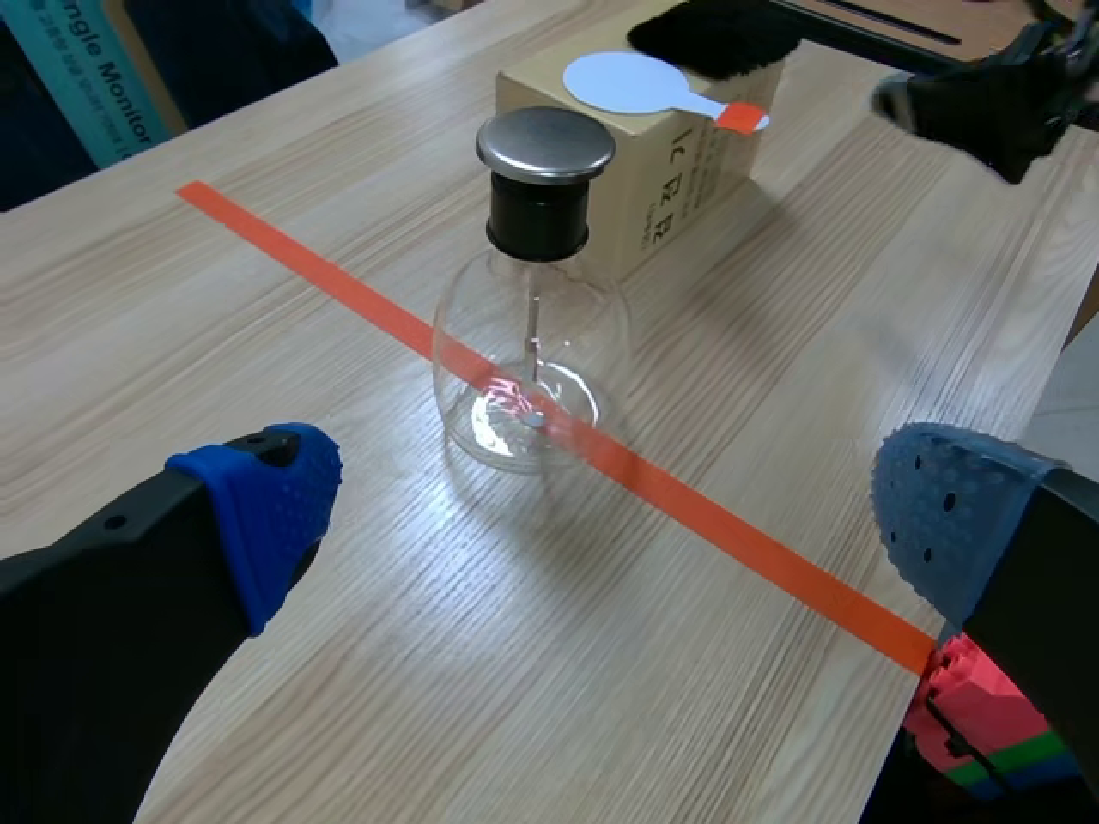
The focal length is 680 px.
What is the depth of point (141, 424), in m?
0.341
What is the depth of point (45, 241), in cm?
42.9
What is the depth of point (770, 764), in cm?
25.6
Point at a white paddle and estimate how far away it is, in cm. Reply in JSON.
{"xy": [612, 81], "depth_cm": 36.3}
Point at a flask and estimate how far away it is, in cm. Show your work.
Location: (543, 321)
Edge pixels: (531, 109), (531, 471)
Size in the image = 471 - 109 = 362 px
Physical size ≈ 16.0 cm
Distance from the camera = focal length × physical size / size in the image = 680 × 16.0 / 362 = 30.1 cm
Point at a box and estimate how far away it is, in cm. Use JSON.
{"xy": [677, 162], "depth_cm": 38.7}
